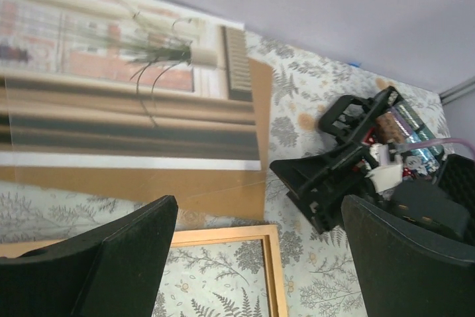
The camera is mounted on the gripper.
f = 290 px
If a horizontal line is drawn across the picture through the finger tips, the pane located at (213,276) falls below it.
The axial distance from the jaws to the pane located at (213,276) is 50 mm.
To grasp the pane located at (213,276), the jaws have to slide left.
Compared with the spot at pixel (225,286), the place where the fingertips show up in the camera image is higher.
